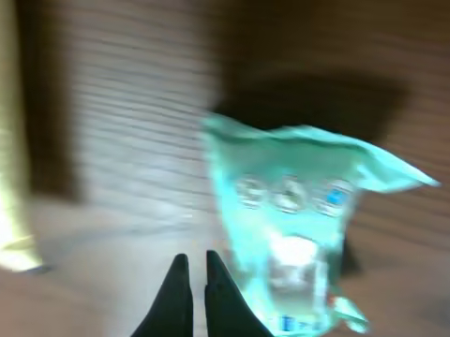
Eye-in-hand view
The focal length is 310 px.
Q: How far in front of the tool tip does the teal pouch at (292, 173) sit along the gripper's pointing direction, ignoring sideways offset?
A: 28 mm
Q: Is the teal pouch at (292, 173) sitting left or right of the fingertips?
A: Right
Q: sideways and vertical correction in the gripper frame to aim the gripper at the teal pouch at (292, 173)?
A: Right: 38 mm, up: 23 mm
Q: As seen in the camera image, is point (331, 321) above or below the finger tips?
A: Below
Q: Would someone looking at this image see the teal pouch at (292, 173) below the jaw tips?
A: No
